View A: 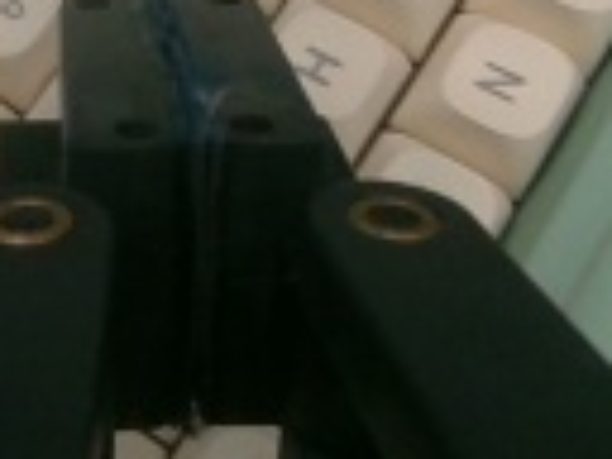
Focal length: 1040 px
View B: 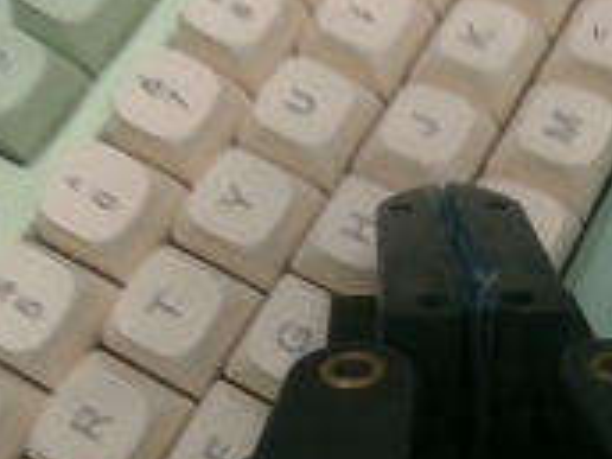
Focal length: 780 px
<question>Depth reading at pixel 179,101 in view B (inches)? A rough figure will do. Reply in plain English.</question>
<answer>Pixel 179,101 in view B sits 5 inches from the camera.</answer>
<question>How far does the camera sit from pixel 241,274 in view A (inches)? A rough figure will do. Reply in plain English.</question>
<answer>Measured from the camera, pixel 241,274 in view A is 3 inches away.</answer>
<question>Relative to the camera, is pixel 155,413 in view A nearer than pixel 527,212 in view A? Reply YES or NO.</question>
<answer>YES</answer>
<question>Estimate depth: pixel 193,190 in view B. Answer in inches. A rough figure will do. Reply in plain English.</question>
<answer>Measured from the camera, pixel 193,190 in view B is 5 inches away.</answer>
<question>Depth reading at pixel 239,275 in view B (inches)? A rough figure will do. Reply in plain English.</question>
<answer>Measured from the camera, pixel 239,275 in view B is 5 inches away.</answer>
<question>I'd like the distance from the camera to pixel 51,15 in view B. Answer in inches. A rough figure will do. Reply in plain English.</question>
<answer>The z-distance from the camera to pixel 51,15 in view B is 5 inches.</answer>
